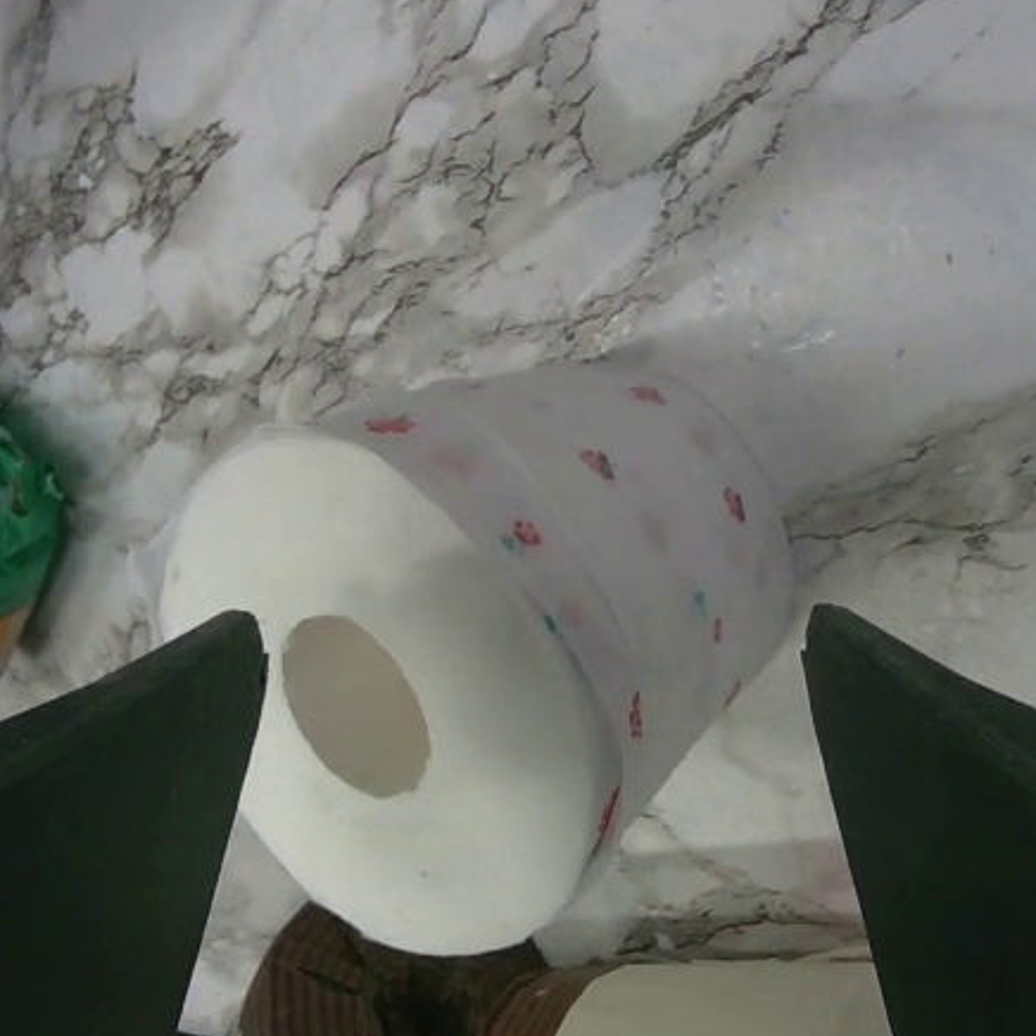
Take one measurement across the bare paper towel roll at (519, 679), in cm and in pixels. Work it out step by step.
Real size ≈ 9.6 cm
Endpoints: (393, 401), (601, 860)
Size in pixels = √((601 - 393)² + (860 - 401)²) = 504 px
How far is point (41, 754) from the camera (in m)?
0.088
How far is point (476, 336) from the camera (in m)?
0.288
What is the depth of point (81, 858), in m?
0.093
